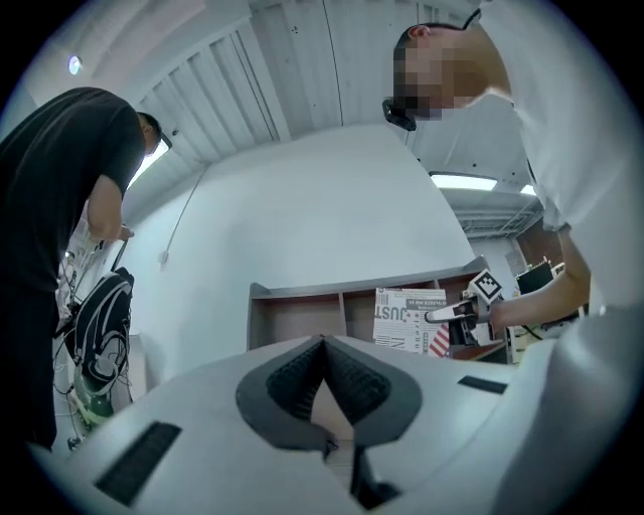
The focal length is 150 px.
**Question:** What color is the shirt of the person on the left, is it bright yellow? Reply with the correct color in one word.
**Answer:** Black

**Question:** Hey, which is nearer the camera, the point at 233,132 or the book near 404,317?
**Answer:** The book near 404,317

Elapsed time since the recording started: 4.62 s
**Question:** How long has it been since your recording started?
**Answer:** 4.62 seconds

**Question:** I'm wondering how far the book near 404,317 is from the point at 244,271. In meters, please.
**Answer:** 0.720 meters

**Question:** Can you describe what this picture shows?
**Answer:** A wide-angle view past dark gripper jaws shows two people standing in a white-walled room, with a low shelf unit holding a printed magazine-like item between them.

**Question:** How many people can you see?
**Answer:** You can see two people.

